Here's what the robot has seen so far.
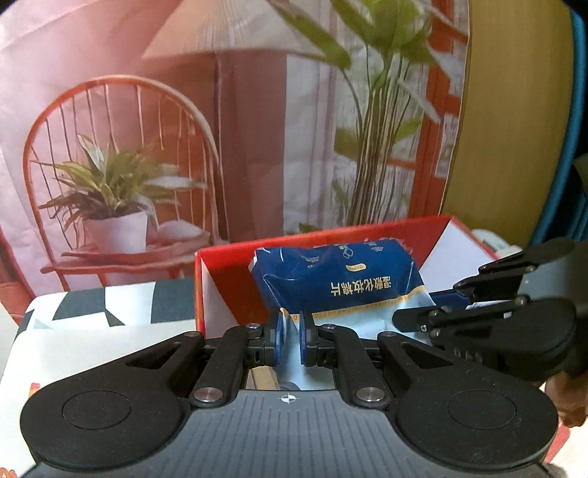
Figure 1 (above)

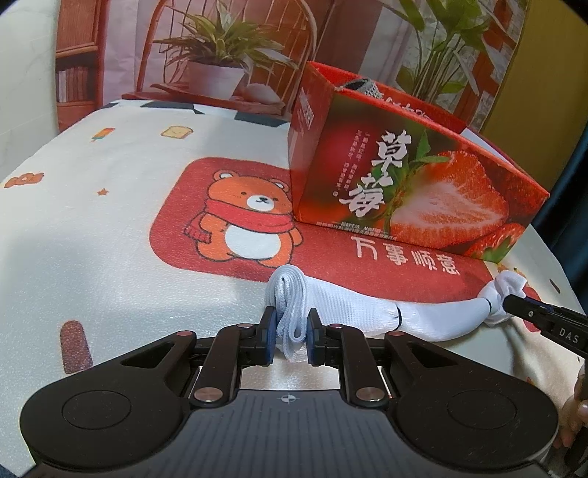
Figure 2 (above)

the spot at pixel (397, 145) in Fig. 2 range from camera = 197 mm
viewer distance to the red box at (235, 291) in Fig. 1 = 272 mm
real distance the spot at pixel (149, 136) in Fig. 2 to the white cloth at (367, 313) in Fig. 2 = 348 mm
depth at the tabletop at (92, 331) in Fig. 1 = 298 mm
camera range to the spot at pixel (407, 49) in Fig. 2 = 471 mm
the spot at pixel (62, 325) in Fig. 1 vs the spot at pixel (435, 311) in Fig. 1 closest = the spot at pixel (435, 311) in Fig. 1
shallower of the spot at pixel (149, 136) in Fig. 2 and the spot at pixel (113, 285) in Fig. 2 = the spot at pixel (113, 285) in Fig. 2
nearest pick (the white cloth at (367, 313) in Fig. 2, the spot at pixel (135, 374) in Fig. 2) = the spot at pixel (135, 374) in Fig. 2
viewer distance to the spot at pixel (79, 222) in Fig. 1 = 412 mm
